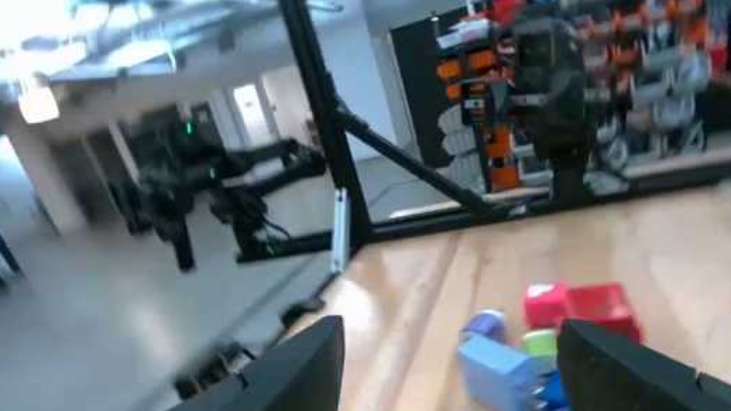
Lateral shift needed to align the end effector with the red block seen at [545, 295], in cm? Right: 12.1cm.
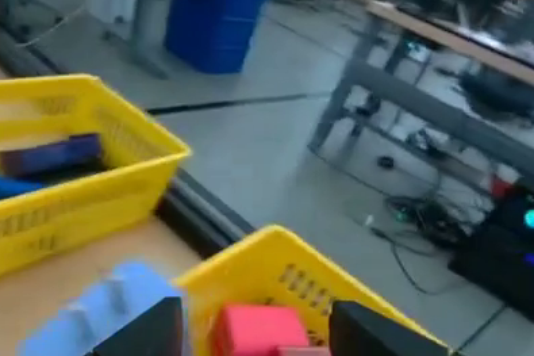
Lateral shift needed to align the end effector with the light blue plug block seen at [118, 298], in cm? Left: 3.8cm.
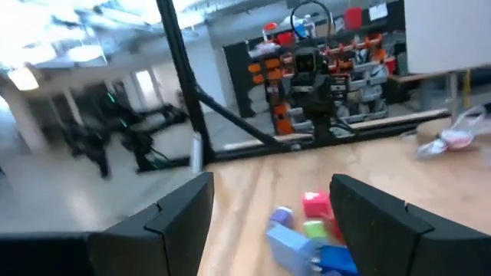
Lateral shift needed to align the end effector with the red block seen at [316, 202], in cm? Right: 10.3cm.
